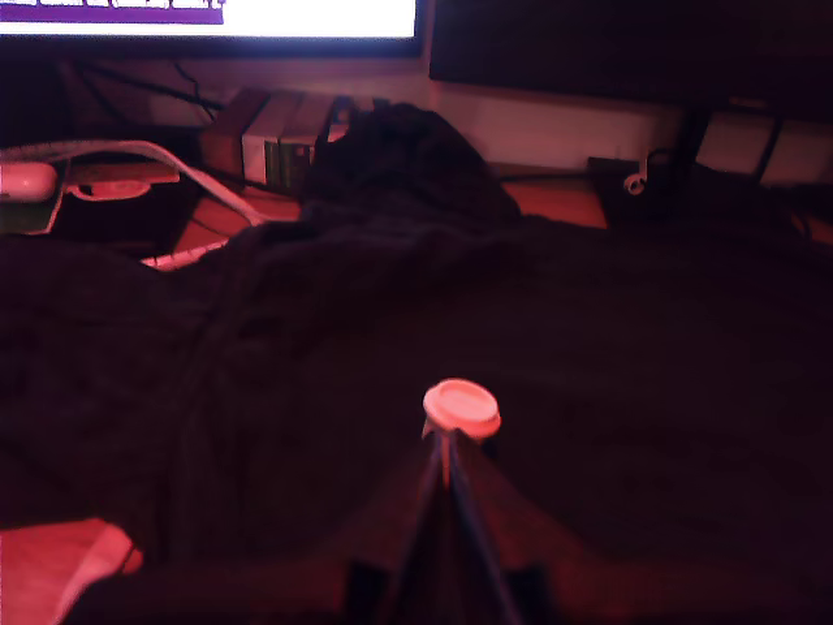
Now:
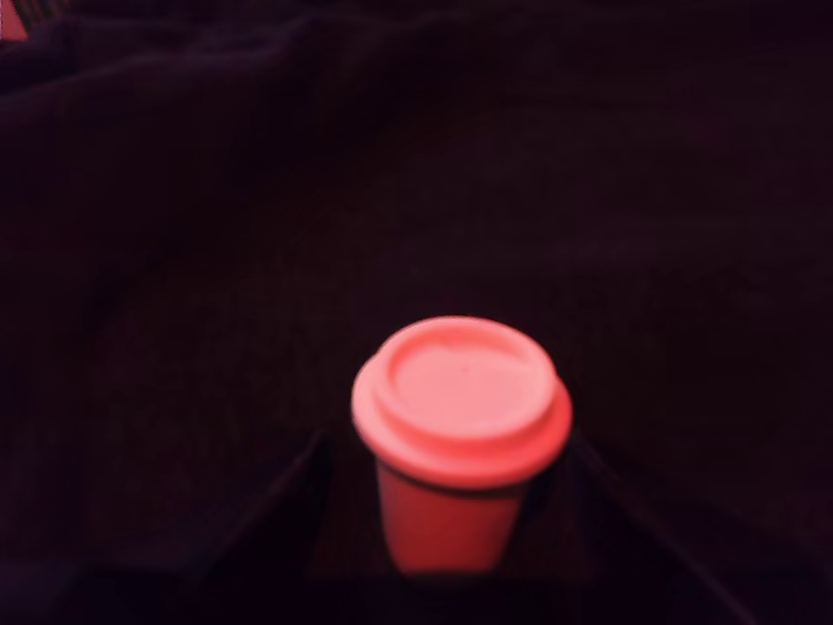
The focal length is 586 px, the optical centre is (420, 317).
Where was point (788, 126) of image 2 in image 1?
[677, 337]
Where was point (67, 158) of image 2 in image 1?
[315, 268]
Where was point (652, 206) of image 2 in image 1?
[585, 359]
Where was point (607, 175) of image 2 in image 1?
[568, 337]
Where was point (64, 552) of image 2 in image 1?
[294, 427]
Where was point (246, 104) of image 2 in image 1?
[396, 259]
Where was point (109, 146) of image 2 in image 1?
[333, 267]
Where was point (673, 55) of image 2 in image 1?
[632, 280]
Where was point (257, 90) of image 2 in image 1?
[402, 254]
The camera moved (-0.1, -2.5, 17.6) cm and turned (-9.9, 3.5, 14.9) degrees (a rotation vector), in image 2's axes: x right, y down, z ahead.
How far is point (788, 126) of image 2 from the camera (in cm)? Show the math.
Same point in image 1: (677, 337)
Lens distortion: small
Without the rotation = (677, 337) rotated by (9.9, -3.5, -14.9) degrees = (623, 175)
Shift in x = 623 - 788 = -165 px
Pixels from centre = 623 - 420 = 203 px
Depth = (focal length × move right - pixels from centre × move ahead) / shift = (586 × (-0.1) - 203 × 17.6) / (-165) = (-58.6 - 3572.8) / (-165) = -3631.4 / (-165) = 22.0 cm
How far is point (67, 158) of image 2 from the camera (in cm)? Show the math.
Same point in image 1: (315, 268)
Lens distortion: small
Without the rotation = (315, 268) rotated by (9.9, -3.5, -14.9) degrees = (252, 198)
Shift in x = 252 - 67 = 185 px
Pixels from centre = 252 - 420 = -168 px
Depth = (focal length × move right - pixels from centre × move ahead) / shift = (586 × (-0.1) - (-168) × 17.6) / 185 = (-58.6 - (-2956.8)) / 185 = 2898.2 / 185 = 15.7 cm
